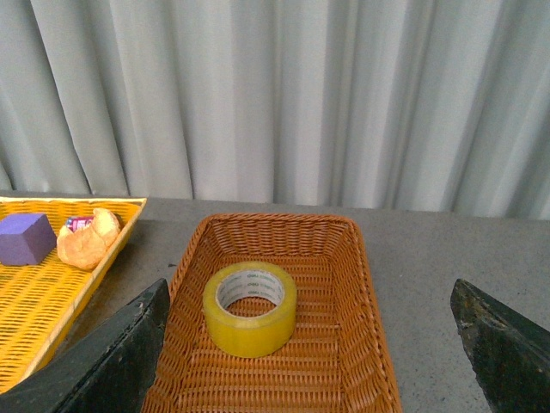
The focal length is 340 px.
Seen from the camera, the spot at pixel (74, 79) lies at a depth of 58.6 centimetres.
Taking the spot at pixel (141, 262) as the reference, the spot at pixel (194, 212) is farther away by 13.3 centimetres.
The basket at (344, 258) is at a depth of 49.0 centimetres.
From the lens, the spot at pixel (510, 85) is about 57.3 centimetres away.
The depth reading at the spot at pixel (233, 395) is 34.5 centimetres.
